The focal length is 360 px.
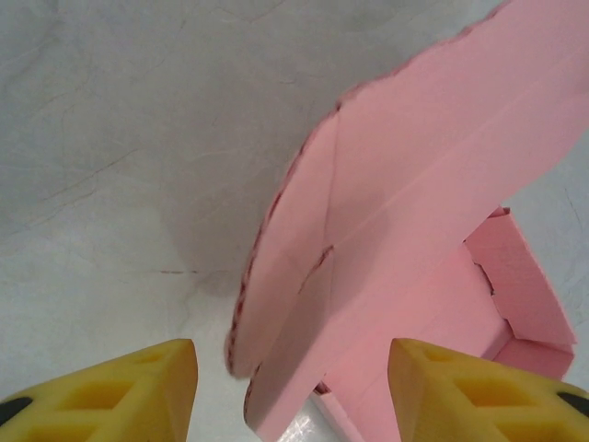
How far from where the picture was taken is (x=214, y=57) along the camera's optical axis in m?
0.191

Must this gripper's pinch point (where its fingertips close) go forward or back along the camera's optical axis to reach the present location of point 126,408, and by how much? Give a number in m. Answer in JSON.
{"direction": "back", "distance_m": 0.033}

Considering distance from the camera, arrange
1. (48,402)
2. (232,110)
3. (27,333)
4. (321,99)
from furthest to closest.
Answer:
(321,99)
(232,110)
(27,333)
(48,402)

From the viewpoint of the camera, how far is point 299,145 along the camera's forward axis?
207 mm

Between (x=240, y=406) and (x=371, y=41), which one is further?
(x=371, y=41)

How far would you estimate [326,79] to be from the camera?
0.711ft

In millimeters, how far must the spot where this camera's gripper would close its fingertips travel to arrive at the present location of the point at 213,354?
100

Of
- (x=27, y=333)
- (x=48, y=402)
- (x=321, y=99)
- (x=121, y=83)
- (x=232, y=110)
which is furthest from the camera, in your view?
(x=321, y=99)

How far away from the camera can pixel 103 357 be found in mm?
161

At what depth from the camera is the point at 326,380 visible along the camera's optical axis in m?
0.201

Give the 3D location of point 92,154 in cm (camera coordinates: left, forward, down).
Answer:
(9.1, 16.5, -3.1)

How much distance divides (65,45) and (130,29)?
0.099ft

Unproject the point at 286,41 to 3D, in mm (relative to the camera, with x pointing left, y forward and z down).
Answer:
(1, 208, -104)

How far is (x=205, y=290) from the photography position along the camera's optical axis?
7.12 inches

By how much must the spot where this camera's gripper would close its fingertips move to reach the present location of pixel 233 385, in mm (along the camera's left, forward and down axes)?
(29, 90, 48)

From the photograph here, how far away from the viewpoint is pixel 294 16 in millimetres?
211

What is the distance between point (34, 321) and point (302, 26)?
0.206m

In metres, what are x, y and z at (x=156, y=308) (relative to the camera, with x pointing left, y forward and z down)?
(0.063, 0.172, 0.041)

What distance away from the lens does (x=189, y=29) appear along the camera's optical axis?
0.612 feet

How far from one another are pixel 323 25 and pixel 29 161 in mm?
175

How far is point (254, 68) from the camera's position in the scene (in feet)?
0.653

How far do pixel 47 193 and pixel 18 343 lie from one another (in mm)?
64

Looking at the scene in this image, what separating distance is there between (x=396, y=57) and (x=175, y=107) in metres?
0.150

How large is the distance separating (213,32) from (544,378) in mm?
201

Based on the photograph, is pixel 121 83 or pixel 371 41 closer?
pixel 121 83

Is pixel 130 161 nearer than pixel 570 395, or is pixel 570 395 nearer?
pixel 570 395

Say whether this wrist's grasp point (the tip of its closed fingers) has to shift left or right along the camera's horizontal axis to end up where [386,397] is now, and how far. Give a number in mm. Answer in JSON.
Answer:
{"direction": "right", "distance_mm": 58}
